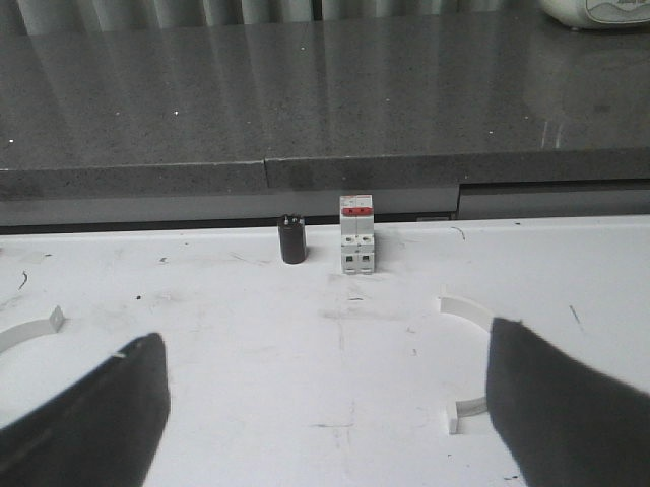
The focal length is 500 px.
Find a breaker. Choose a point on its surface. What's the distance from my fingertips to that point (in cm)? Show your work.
Where the fingertips would meet: at (334, 368), depth ≈ 11.7 cm
Breaker: at (358, 213), depth ≈ 51.7 cm
Ahead = object depth − fingertip depth = 51.7 − 11.7 = 40.0 cm
Right of the fingertips ≈ 3.5 cm
Down from the fingertips ≈ -5.1 cm
Distance = √(ahead² + right² + down²) = √(40.0² + 3.5² + (-5.1)²) = 40.5 cm
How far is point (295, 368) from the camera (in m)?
0.451
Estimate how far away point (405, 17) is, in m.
1.029
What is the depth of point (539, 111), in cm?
62.5
